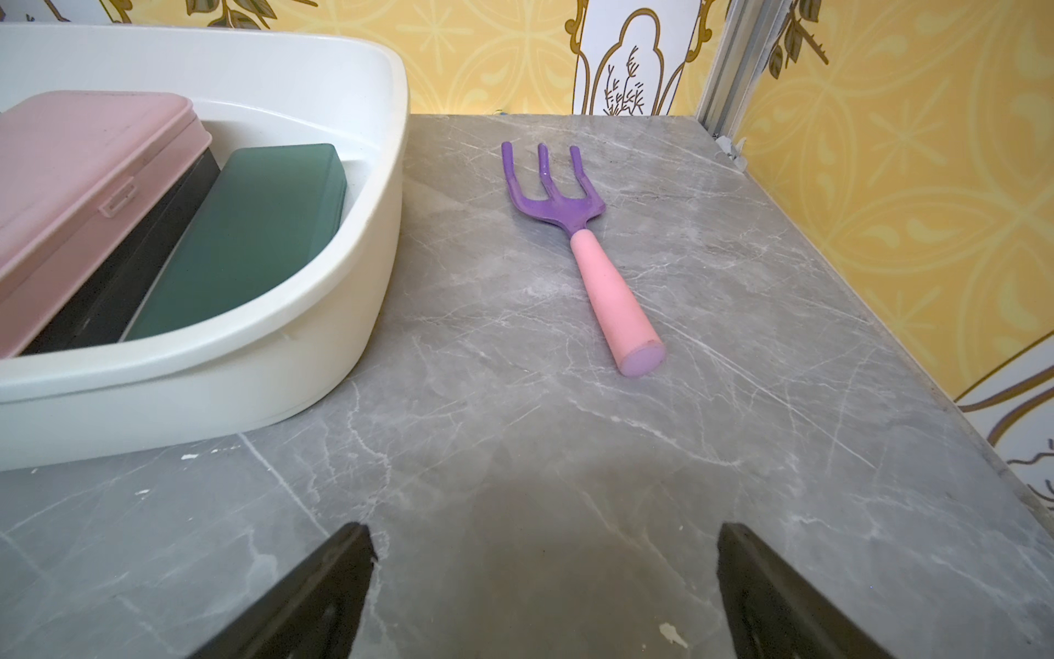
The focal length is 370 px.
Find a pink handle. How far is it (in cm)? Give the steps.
Location: (634, 344)
Endpoints: (594, 312), (630, 291)
Size in the image = sqrt((630 - 594)^2 + (312 - 291)^2) = 42 px
Real size: about 2.3 cm
Depth = focal length * real size / size in the image = 370 * 2.3 / 42 = 20.3 cm
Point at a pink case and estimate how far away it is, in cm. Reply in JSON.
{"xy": [96, 152], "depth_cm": 19.7}
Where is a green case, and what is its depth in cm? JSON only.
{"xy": [265, 223], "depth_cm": 21.7}
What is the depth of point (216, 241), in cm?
20.4
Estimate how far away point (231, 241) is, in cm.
20.5
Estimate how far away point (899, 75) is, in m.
0.283
